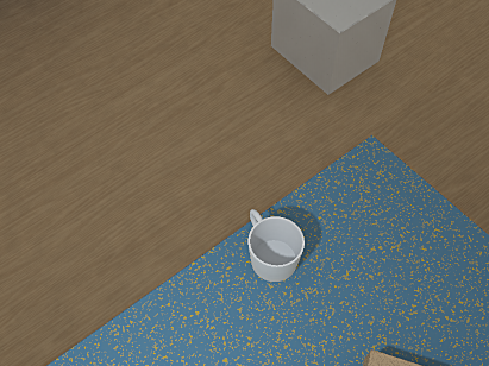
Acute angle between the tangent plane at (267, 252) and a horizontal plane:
0 deg
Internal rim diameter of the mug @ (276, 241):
0.087 metres
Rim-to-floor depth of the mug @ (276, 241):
0.074 metres
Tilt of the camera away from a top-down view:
32 deg
